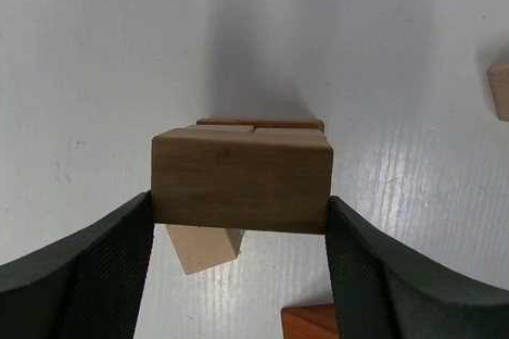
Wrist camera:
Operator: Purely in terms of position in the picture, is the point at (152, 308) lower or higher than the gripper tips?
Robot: The point at (152, 308) is lower in the picture.
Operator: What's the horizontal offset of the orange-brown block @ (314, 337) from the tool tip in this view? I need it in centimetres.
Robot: Best guess: 3.9 cm to the right.
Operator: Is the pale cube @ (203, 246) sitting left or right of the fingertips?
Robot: I'd say left.
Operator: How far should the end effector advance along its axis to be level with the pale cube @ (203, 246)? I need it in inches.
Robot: Around 0.9 in to go.
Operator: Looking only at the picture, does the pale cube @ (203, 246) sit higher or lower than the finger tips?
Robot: The pale cube @ (203, 246) is lower in the picture.
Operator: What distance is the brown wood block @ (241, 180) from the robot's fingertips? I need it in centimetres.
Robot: Around 1.3 cm to the brown wood block @ (241, 180).
